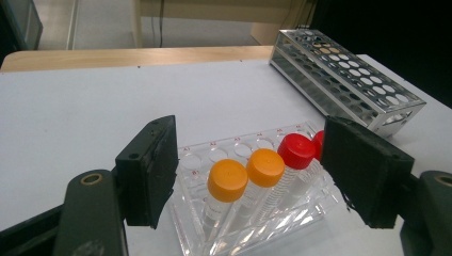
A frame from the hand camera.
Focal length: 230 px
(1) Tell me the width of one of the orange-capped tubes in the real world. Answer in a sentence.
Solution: For one of the orange-capped tubes, the width is 0.8 inches.
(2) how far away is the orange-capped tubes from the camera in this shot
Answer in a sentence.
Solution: The scene depth at the orange-capped tubes is 4.7 inches.
